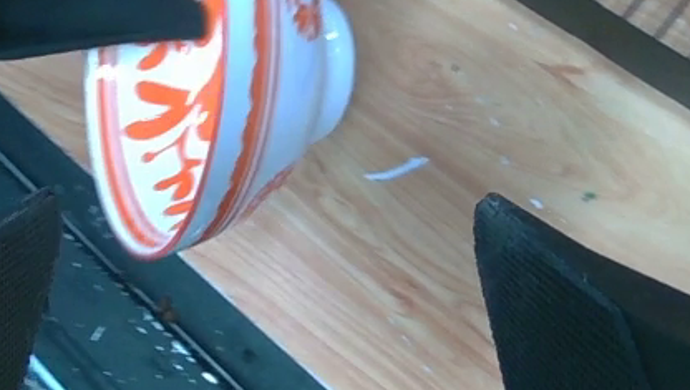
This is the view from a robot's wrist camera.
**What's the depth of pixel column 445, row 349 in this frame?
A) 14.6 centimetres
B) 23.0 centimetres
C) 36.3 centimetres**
C)

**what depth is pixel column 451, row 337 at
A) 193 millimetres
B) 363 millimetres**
B)

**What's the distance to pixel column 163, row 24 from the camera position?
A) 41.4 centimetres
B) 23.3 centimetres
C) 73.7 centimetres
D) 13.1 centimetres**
B)

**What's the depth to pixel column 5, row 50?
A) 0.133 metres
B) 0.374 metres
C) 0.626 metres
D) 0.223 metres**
D)

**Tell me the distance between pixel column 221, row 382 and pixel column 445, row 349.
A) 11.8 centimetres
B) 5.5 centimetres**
A)

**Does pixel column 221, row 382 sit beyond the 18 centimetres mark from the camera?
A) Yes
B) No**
A)

